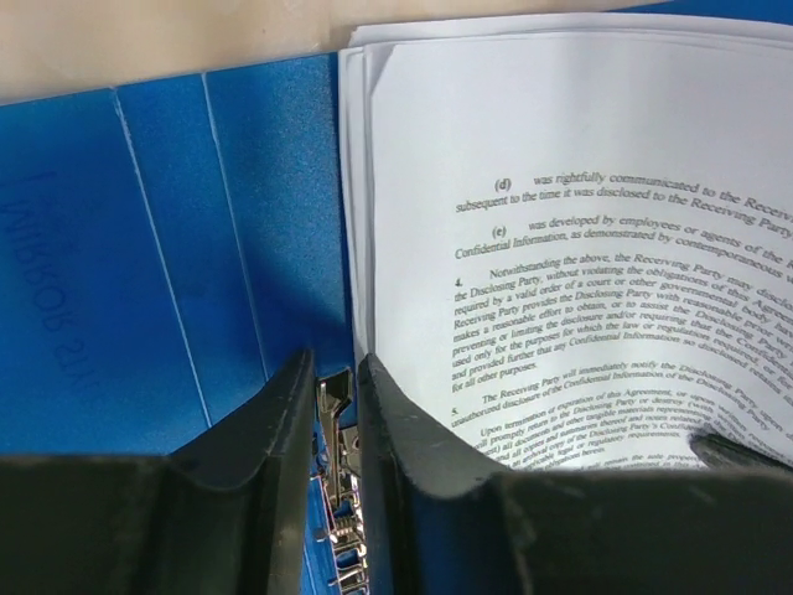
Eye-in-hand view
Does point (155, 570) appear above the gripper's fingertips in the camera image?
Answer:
No
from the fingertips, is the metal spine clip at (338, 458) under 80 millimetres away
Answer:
Yes
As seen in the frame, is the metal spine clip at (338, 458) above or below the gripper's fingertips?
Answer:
Below
